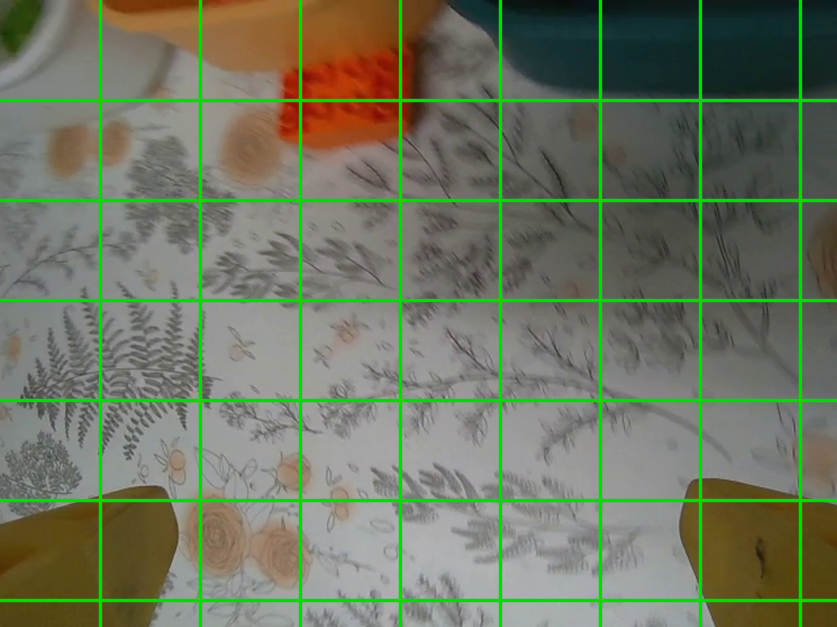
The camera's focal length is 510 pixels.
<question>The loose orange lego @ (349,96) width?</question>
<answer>3.5 cm.</answer>
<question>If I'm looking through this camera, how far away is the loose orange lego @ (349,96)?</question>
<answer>21.4 cm.</answer>
